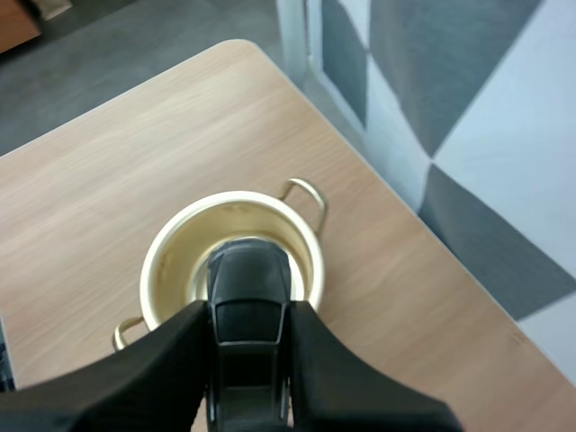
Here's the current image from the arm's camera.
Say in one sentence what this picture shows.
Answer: A dark gripper with a glossy black shape between its arms is above a cream-coloured, two-handled pot on a wooden surface.
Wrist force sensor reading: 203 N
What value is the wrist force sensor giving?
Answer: 203 N
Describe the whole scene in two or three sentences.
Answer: A light wood-look table holds a pale pot with a handle on each side, and dark gripper parts reach in from the bottom of the view. To the right of the table is a surface with a grey and white geometric pattern. A grey floor can be seen beyond the table's edge.
What's the depth of the surface at <494, 161> in this frame?
Answer: 28.6 cm
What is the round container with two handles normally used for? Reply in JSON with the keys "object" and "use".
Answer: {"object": "pot", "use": "cooking or holding food"}
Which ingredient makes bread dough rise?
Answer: Yeast
